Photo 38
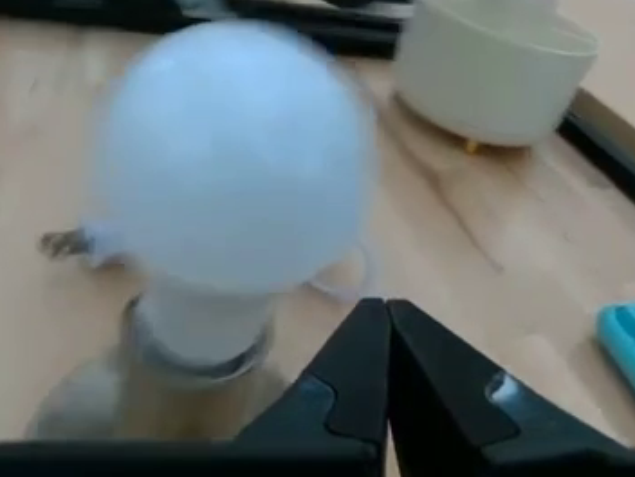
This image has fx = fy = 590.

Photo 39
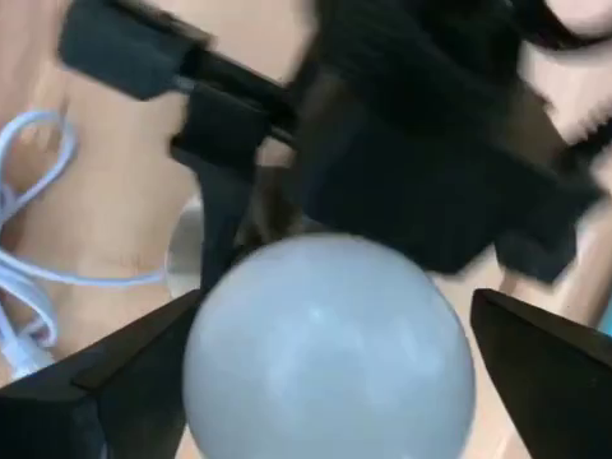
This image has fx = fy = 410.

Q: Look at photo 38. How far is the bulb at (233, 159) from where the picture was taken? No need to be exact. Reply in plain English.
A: About 0.11m from the camera.
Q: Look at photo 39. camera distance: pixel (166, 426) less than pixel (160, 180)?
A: Yes
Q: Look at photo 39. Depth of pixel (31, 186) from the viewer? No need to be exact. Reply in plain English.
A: About 0.19m.
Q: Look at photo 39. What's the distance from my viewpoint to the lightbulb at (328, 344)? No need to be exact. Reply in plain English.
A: The camera is 0.07m from the lightbulb at (328, 344).
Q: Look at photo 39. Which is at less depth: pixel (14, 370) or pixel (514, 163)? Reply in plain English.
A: Pixel (514, 163) is closer to the camera.
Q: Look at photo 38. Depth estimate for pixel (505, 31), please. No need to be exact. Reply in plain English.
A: Roughly 0.43m.
